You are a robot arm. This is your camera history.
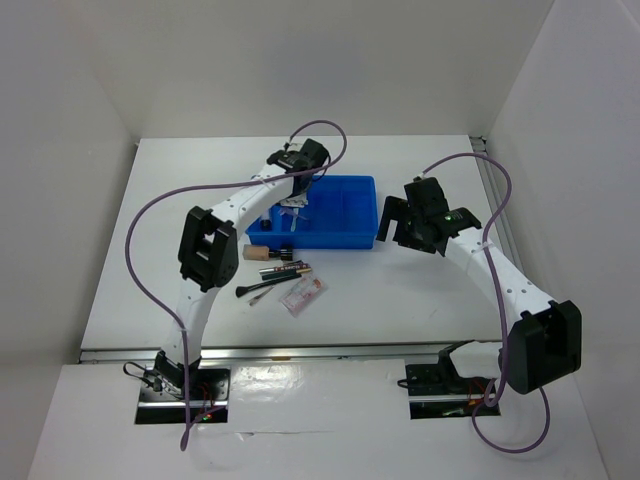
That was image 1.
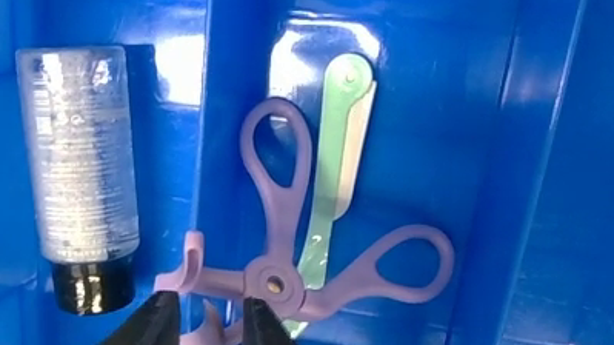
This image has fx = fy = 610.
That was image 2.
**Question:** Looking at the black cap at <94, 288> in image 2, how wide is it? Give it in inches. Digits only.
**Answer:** 0.7

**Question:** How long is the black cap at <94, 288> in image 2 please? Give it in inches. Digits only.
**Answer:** 1.1

